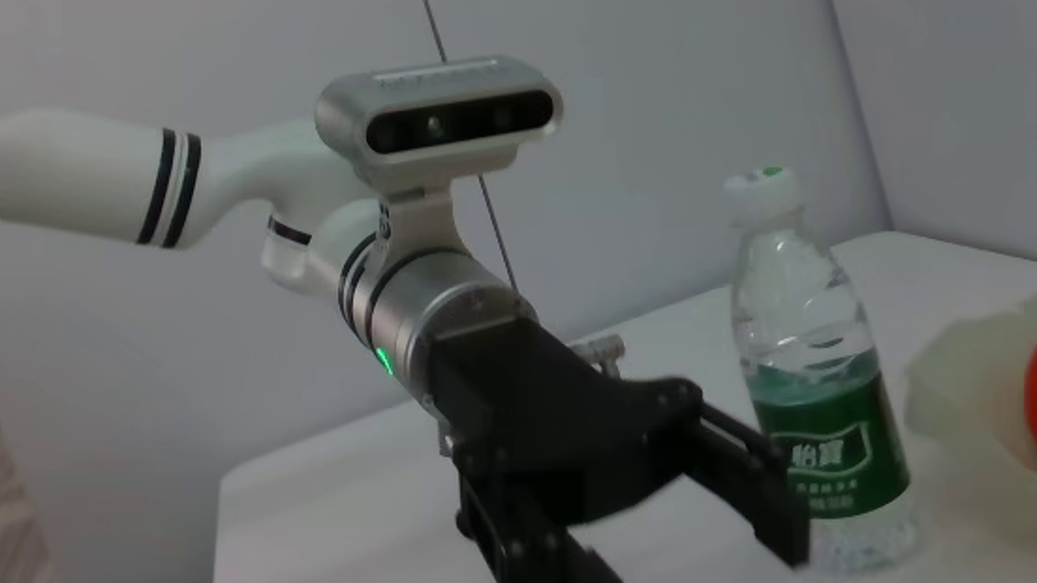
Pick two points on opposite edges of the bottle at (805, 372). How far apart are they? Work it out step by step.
Physical span ≈ 5.7 cm
Edge pixels: (749, 388), (876, 352)
Apparent span = √((876 − 749)² + (388 − 352)²) = 132 px
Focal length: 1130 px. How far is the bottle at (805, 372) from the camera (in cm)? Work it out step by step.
Distance from the camera = focal length × physical span ÷ apparent span = 1130 × 5.7 ÷ 132 = 48.8 cm
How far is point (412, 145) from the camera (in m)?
0.437
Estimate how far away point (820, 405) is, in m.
0.484
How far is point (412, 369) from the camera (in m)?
0.429
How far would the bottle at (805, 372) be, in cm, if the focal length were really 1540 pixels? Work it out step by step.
Distance from the camera = focal length × physical span ÷ apparent span = 1540 × 5.7 ÷ 132 = 66.5 cm
